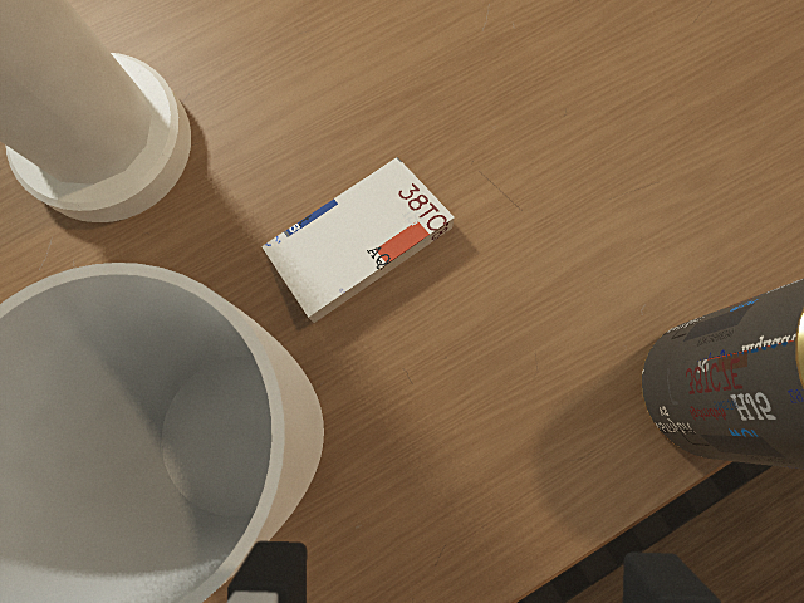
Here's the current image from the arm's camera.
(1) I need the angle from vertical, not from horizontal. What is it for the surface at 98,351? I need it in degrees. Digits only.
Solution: 3
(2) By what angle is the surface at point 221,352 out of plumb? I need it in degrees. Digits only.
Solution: 8
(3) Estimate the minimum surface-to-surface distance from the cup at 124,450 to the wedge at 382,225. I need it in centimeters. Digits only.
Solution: 2.1
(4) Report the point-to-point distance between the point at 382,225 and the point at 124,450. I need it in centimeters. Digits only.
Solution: 15.6
